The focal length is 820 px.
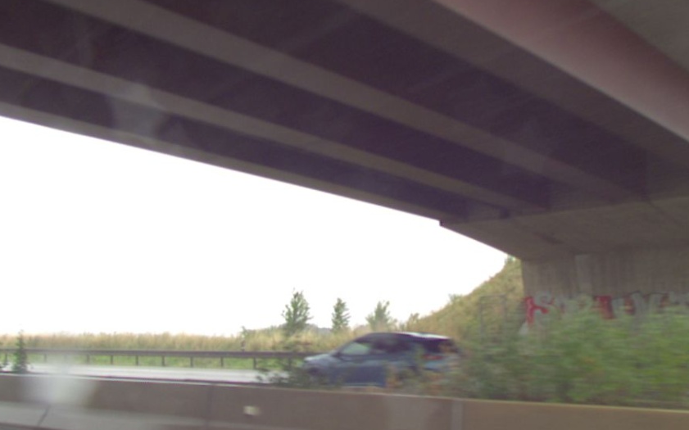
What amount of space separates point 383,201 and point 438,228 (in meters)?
4.39

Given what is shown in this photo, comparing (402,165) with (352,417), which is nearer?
(352,417)

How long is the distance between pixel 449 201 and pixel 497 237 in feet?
9.65

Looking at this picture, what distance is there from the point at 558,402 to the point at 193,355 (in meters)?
29.8

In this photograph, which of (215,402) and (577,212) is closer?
(215,402)

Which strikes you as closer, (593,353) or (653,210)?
(593,353)

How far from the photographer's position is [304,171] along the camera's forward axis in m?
21.9

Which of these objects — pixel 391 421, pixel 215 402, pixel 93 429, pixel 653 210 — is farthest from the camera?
pixel 653 210

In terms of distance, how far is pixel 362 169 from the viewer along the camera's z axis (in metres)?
21.3

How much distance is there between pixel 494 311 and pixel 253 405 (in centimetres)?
2904

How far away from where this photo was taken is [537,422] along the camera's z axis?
7199 mm

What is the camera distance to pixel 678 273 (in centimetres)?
2872

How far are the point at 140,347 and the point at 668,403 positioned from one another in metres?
38.7

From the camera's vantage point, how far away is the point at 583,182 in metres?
22.1

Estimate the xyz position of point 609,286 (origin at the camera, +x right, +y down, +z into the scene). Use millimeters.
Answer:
(9596, 2558, 30166)

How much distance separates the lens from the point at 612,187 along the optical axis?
2293 centimetres

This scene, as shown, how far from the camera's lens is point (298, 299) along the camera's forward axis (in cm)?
5811

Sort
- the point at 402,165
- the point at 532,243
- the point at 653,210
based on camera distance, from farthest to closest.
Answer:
the point at 532,243 > the point at 653,210 > the point at 402,165

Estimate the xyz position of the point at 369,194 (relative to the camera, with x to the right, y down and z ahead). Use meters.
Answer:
(0.68, -0.55, 24.26)

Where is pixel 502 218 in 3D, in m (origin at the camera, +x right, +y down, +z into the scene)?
(5.08, 0.16, 27.02)

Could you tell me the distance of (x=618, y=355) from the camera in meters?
7.68

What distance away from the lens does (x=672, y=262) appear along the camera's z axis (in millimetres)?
28866

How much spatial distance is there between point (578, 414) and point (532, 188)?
1883 cm
